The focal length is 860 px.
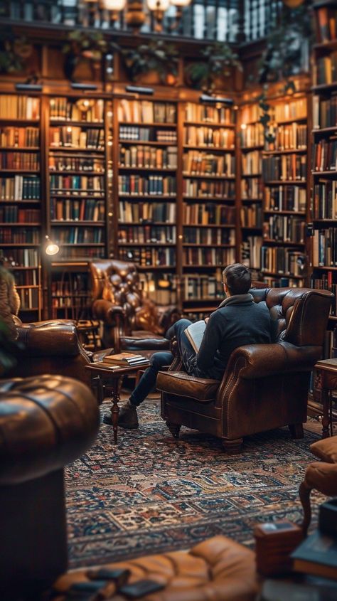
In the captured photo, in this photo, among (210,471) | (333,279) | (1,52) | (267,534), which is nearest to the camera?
(267,534)

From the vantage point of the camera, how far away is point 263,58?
9500 millimetres

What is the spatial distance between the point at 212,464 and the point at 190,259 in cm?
502

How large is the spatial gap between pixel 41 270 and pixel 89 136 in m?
1.60

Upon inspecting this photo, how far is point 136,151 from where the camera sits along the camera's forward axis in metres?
9.89

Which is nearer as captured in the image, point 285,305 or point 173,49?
point 285,305

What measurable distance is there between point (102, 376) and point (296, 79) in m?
4.52

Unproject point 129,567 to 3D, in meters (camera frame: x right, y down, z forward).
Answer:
(-0.14, 0.94, 3.01)

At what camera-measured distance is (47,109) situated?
9414 millimetres

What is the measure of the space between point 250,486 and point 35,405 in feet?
7.33

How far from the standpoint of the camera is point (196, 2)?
1030 cm

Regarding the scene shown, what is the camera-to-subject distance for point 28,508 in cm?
330

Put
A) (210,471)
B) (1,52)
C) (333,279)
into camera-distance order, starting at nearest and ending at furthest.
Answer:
(210,471) < (333,279) < (1,52)

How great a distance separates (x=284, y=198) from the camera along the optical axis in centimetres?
930

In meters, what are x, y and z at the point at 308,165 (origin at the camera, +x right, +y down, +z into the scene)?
(1.44, -1.38, 8.77)

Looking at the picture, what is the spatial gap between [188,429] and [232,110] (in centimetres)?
507

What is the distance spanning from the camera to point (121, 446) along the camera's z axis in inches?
232

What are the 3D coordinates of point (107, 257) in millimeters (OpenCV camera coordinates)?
(-704, -488, 9789)

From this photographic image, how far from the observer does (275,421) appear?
19.2ft

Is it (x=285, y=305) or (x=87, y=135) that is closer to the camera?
(x=285, y=305)

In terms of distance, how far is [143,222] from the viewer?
9953 millimetres

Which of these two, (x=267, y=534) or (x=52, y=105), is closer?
(x=267, y=534)

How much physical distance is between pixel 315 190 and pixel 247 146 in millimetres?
2764
